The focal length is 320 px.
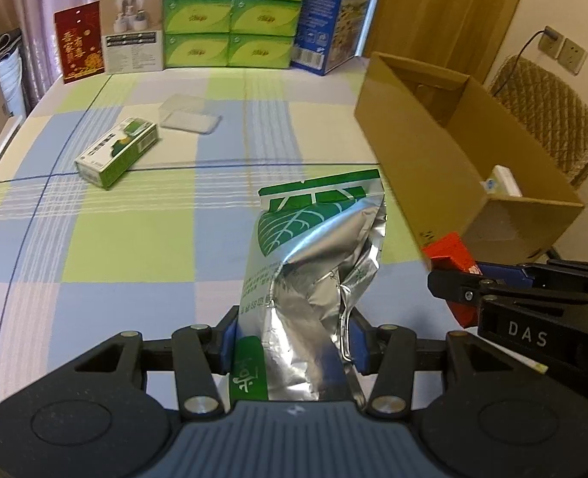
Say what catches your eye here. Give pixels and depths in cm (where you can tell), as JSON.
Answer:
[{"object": "cardboard box", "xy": [431, 160], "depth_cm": 32.6}, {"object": "chair", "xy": [546, 117], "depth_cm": 63.1}, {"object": "checked tablecloth", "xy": [130, 241], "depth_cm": 31.3}, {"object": "clear plastic container", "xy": [190, 114]}, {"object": "blue box", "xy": [336, 13], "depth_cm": 51.4}]

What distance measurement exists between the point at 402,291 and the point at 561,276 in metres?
0.192

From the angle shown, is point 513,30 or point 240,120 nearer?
point 240,120

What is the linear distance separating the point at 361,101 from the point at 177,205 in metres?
0.349

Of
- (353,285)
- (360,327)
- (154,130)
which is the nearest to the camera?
(360,327)

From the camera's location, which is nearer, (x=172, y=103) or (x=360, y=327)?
(x=360, y=327)

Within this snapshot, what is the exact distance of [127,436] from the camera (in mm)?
46

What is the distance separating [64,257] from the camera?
0.931 ft

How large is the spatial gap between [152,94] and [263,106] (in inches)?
8.11

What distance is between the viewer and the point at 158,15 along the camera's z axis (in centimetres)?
45.7

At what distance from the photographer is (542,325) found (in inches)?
3.64

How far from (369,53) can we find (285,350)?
860 mm

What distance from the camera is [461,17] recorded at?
67.7 centimetres

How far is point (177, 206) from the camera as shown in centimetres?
35.3

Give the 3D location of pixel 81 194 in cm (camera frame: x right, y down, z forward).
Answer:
(-26.8, -5.5, 34.0)

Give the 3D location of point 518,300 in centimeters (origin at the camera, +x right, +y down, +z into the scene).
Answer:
(9.9, 2.7, 11.5)

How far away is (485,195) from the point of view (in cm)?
24.9

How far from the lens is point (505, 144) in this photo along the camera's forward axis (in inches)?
16.79
